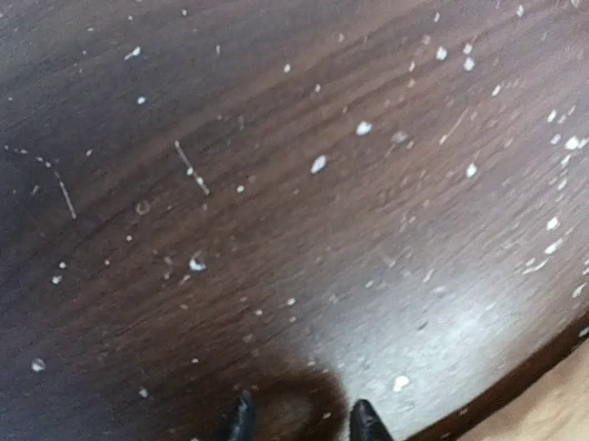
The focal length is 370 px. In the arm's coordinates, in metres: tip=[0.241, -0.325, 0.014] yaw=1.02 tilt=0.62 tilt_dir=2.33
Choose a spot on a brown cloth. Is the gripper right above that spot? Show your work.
Brown cloth: pixel (573, 427)
Spot straight below the gripper: (300, 409)
Gap right in the image ~ 0.115 m
Gap up in the image ~ -0.029 m
Image right, in the arm's axes = (cos(yaw), sin(yaw)) = (cos(1.02), sin(1.02)) = (0.523, 0.852)
Image up, in the arm's axes = (-sin(yaw), cos(yaw)) = (-0.852, 0.523)
Move = gap right * image right + gap up * image up = 0.115 * (0.523, 0.852) + (-0.029) * (-0.852, 0.523) = (0.085, 0.083) m
New position = tip + move = (0.241, -0.325) + (0.085, 0.083) = (0.326, -0.242) m
Distance to move = sqrt(0.085**2 + 0.083**2) = 0.119 m
Lined up (within 0.02 m)? 0.119 >= 0.02, so no
